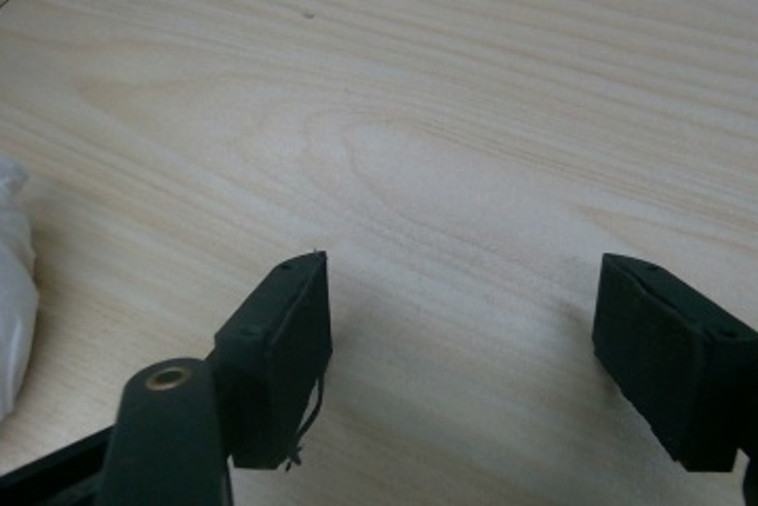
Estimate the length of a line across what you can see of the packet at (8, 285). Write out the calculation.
Actual size ~ 5.9 cm
Endpoints: (8, 159), (8, 414)
Size in the image = 414 - 159 = 255 px
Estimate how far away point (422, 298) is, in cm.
11.2
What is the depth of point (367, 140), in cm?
13.3
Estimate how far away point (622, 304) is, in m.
0.081
